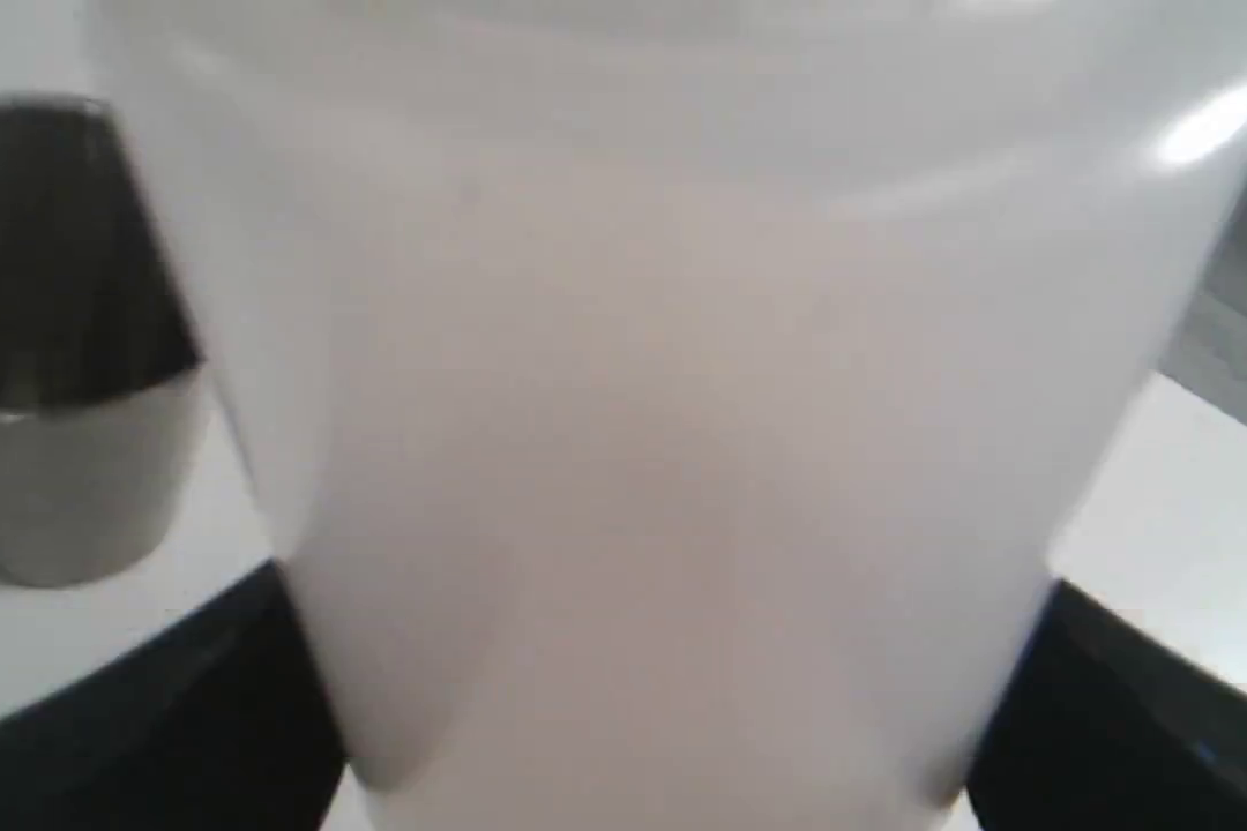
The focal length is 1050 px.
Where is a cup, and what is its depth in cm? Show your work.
Pixel: (44, 345)
Edges: (53, 96), (53, 588)
Size in the image = 588 − 96 = 492 px
True size ≈ 13.9 cm
Depth = focal length × true size ÷ size in the image = 1050 × 13.9 ÷ 492 = 29.7 cm
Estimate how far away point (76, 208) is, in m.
0.264
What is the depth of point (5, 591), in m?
0.305
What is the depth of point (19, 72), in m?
0.410
